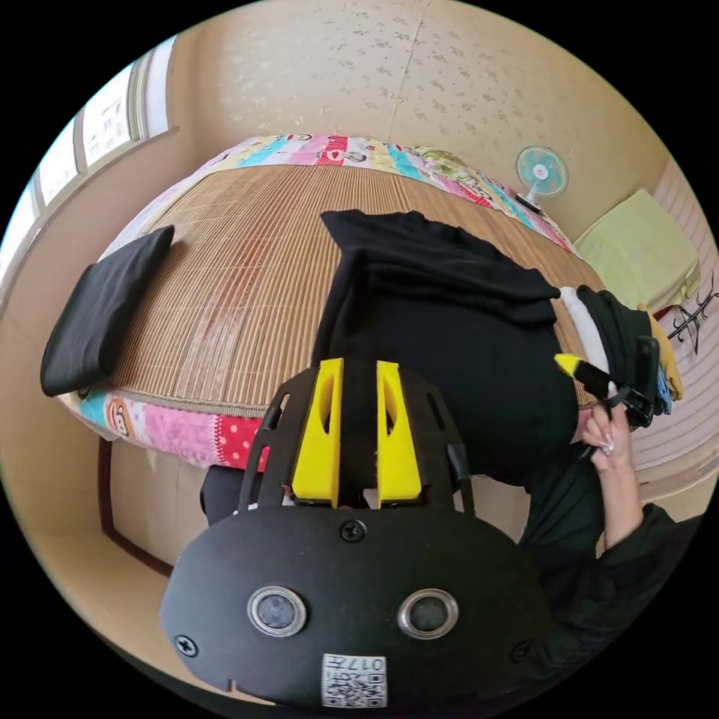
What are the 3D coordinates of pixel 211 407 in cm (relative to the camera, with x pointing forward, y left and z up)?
(26.2, 22.3, -6.3)

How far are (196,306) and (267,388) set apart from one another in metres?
0.245

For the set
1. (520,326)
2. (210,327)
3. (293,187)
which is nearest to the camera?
(210,327)

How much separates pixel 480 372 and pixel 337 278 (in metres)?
0.302

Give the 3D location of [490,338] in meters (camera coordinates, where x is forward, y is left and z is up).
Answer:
(0.387, -0.262, 0.055)

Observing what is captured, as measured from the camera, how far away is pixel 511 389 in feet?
1.144

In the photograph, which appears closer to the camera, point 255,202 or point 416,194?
point 255,202

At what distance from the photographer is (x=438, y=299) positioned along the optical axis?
0.399 m

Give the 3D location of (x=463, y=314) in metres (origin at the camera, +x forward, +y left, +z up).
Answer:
(0.398, -0.204, 0.104)

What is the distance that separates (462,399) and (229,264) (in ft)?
1.779

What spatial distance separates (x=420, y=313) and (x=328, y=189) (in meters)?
0.599

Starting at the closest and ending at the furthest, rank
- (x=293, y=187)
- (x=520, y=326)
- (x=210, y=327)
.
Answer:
1. (x=210, y=327)
2. (x=520, y=326)
3. (x=293, y=187)

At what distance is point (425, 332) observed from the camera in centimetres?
36.0

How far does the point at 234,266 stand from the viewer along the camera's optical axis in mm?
385

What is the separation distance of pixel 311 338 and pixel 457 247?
49.1cm

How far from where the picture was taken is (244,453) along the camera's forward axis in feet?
0.849

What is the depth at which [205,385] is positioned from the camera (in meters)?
0.275

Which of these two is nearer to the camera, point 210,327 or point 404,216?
point 210,327

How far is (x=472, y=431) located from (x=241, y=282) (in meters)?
0.510

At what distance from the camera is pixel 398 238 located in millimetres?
463

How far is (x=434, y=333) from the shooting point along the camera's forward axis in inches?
14.31

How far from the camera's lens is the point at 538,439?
13.27 inches

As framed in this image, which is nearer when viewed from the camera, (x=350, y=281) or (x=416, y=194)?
(x=350, y=281)
